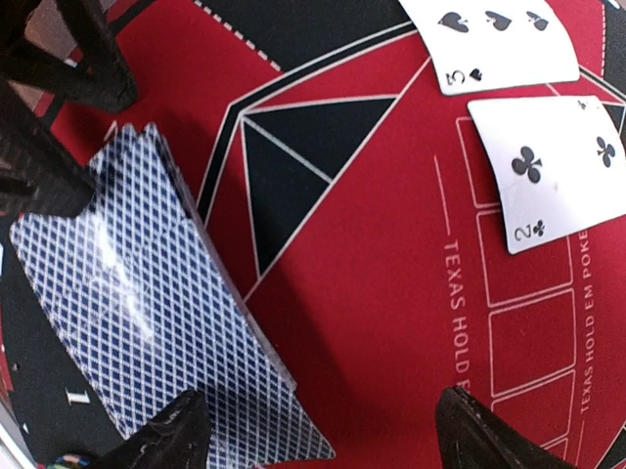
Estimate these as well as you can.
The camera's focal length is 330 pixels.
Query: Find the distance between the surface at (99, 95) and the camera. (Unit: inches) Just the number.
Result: 3.9
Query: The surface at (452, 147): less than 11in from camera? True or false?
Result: True.
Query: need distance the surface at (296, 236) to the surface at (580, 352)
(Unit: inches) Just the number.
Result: 5.2
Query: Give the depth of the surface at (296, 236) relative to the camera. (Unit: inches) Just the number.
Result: 4.3
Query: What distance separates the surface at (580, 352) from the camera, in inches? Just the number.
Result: 4.2
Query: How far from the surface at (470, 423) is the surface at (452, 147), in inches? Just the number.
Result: 3.6
